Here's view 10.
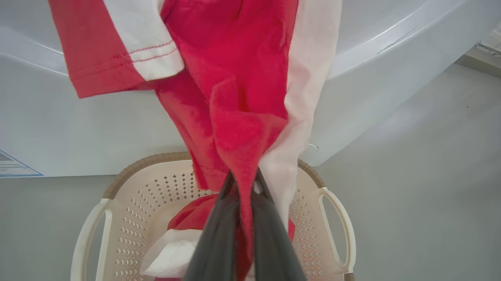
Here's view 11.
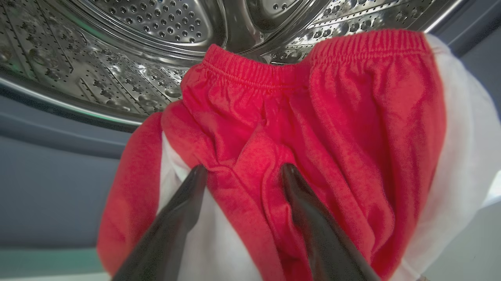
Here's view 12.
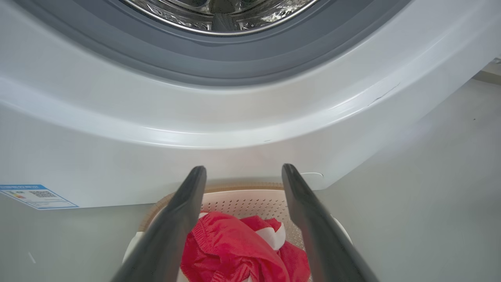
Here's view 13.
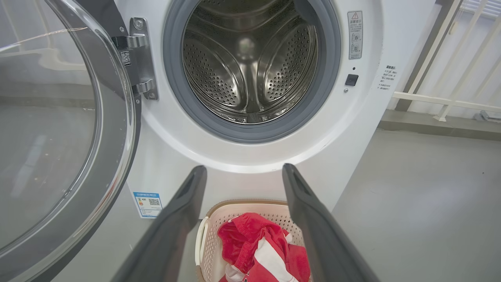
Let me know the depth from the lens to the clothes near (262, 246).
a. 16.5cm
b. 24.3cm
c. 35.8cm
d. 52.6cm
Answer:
c. 35.8cm
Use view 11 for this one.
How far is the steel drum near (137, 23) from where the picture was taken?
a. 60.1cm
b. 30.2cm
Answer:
b. 30.2cm
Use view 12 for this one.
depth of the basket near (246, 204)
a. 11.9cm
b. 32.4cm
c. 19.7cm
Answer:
b. 32.4cm
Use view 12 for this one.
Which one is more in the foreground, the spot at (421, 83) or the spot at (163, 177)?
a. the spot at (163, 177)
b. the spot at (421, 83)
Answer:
b. the spot at (421, 83)
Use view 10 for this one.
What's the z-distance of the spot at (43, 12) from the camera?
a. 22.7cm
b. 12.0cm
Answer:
b. 12.0cm
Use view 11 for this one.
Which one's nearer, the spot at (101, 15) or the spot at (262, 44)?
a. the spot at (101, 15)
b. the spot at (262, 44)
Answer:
a. the spot at (101, 15)
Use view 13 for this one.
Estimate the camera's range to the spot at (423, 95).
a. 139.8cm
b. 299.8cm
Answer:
a. 139.8cm
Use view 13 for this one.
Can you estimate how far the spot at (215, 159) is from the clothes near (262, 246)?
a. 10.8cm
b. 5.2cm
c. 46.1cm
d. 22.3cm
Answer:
d. 22.3cm
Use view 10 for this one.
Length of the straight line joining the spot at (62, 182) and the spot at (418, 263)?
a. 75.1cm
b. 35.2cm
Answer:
a. 75.1cm
